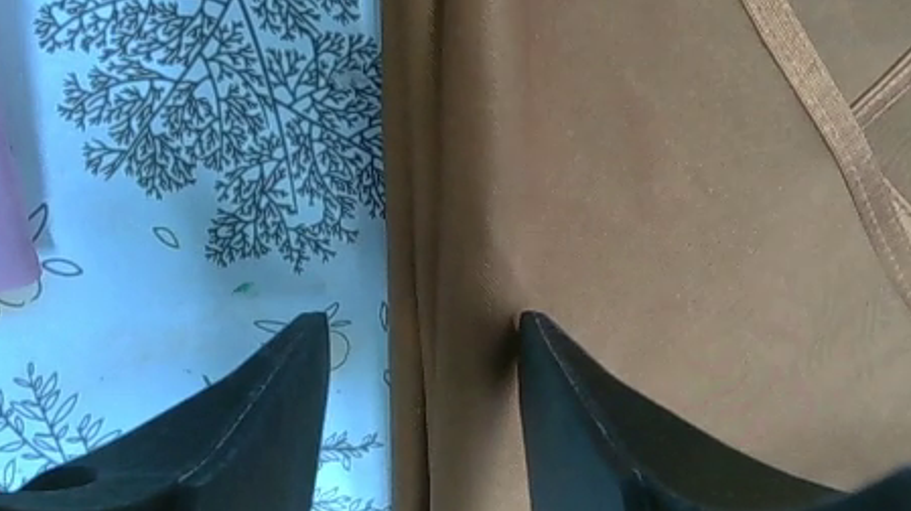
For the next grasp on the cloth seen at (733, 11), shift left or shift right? Right.
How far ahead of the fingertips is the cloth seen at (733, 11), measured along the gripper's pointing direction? 0.055 m.
